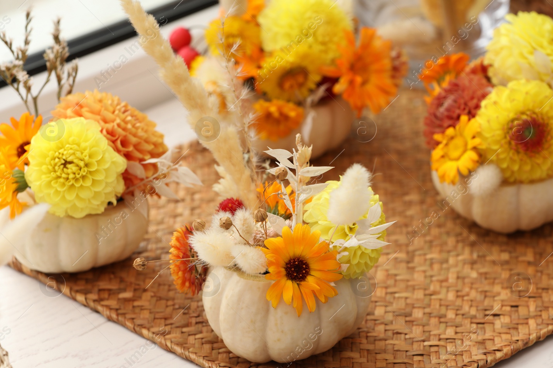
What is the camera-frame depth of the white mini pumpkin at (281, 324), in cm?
83.1
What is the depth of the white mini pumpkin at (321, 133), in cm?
100.3
